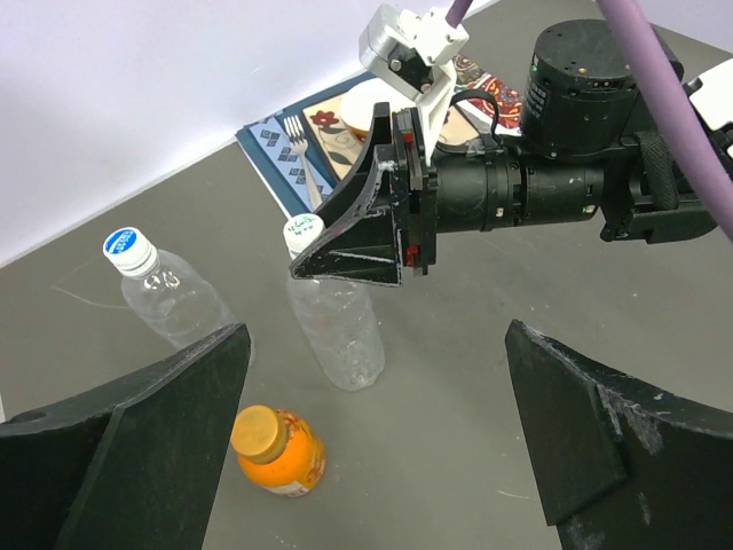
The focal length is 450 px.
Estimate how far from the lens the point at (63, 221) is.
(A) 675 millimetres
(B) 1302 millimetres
A
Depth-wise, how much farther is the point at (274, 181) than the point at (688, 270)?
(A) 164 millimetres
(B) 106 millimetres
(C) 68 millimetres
A
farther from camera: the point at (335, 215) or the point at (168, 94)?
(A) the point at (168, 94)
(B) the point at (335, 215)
A
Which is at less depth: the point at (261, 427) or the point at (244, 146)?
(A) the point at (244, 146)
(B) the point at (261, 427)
B
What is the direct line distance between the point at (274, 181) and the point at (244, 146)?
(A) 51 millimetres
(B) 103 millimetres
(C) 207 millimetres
B
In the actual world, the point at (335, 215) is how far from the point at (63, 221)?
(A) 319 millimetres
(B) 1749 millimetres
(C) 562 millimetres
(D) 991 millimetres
C
